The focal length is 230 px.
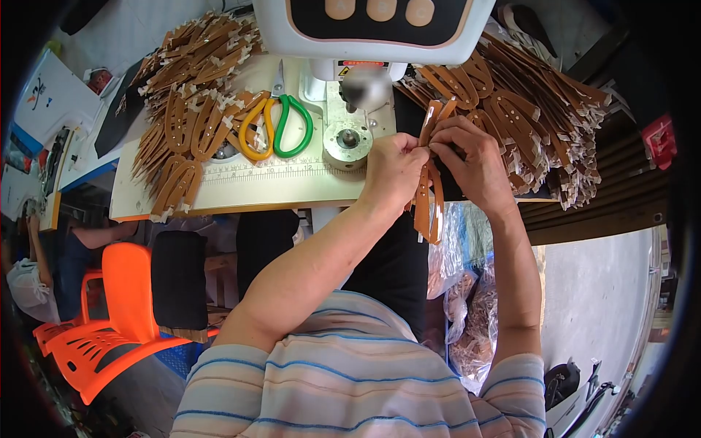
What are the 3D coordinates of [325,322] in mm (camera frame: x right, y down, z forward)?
(-25, 150, 307)

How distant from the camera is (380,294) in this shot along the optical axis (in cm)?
43.7

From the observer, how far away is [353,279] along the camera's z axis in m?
0.523

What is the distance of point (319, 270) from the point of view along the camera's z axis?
8.67 inches

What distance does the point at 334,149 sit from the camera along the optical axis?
25.7cm

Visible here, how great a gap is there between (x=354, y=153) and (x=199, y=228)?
1098 mm

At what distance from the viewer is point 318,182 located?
0.283 m

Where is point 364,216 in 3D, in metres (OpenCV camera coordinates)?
(0.021, -0.004, 0.212)

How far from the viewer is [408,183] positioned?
8.33 inches

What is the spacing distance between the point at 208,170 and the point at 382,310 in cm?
37.2

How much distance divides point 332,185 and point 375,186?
0.272 feet

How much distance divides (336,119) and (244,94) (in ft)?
0.545

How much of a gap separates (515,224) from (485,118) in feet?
0.480

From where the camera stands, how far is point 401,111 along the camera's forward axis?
296mm

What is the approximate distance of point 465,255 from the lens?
81.7 cm

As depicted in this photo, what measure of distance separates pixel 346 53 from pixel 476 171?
18.3 centimetres

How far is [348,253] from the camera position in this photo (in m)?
0.226

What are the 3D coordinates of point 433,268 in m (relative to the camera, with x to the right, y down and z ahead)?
(0.346, 0.180, 0.790)
